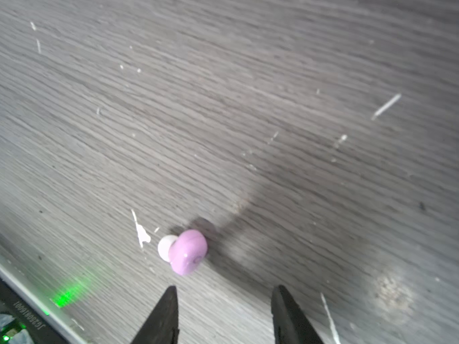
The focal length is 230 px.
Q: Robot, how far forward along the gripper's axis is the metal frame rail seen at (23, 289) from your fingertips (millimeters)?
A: Approximately 62 mm.
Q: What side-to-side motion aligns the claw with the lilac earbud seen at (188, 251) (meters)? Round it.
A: Left by 0.02 m.
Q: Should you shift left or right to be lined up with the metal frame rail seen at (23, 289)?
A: Left.
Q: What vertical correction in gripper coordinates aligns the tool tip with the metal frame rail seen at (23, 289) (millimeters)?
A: Down by 77 mm.
